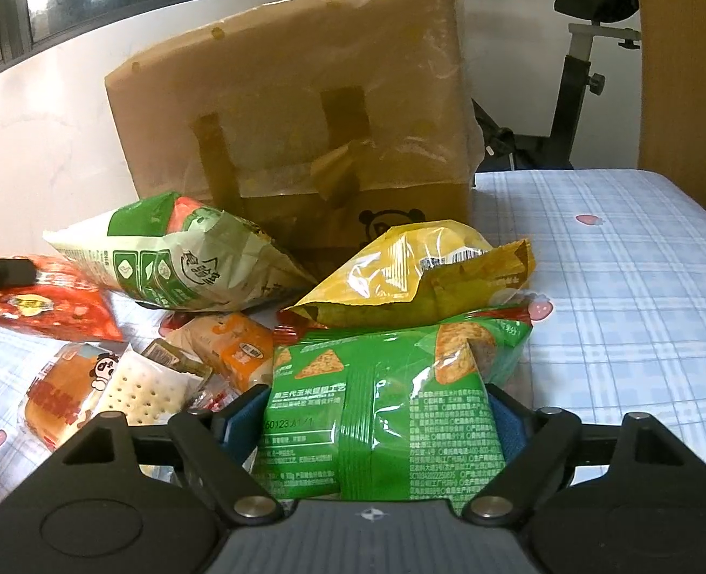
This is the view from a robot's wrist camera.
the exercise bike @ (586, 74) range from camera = 73.6 cm
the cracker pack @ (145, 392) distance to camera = 20.0 cm
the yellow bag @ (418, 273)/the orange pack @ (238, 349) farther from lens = the orange pack
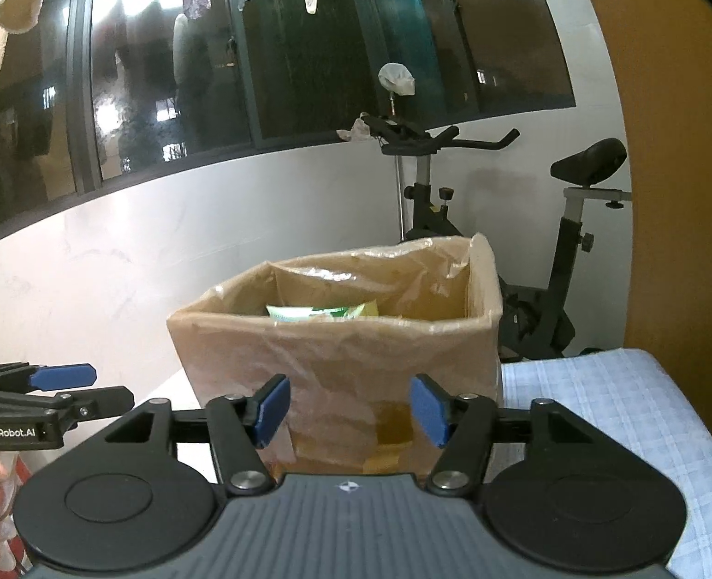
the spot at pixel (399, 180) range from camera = 161.9 cm
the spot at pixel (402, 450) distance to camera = 23.2 cm
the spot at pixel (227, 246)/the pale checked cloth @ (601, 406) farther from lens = the spot at pixel (227, 246)
